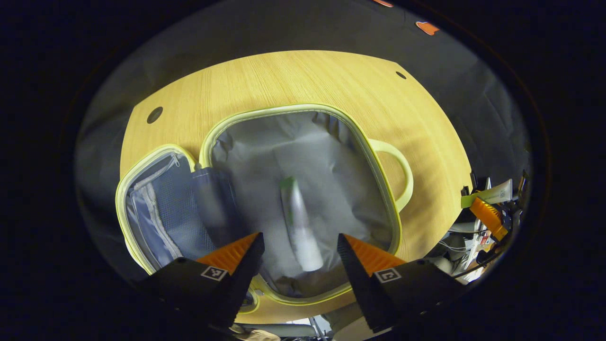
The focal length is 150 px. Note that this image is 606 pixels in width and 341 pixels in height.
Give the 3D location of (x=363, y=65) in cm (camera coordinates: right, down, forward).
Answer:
(21.8, -43.9, 37.3)

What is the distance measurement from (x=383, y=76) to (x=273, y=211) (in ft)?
1.96

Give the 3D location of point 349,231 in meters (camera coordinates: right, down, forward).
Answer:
(0.079, 0.110, 0.229)

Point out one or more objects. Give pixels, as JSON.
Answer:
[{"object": "bottle", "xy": [299, 222]}, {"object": "open suitcase", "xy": [378, 175]}]

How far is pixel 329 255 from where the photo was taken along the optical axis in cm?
21.3

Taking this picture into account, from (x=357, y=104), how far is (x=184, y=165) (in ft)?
1.31

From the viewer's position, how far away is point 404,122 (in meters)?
0.35

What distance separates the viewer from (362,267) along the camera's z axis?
8.1cm

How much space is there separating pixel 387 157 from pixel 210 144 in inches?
13.90

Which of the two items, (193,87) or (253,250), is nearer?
(253,250)

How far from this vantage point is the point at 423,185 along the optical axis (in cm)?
31.6

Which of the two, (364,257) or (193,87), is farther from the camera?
(193,87)

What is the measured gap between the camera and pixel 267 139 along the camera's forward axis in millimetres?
239

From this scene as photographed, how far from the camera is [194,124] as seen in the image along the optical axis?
0.25m

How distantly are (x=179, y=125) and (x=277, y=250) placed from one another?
14.10 inches

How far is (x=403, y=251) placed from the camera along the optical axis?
0.26m

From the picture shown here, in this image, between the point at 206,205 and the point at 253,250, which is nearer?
the point at 253,250

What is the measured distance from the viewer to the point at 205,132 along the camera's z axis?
0.821 feet
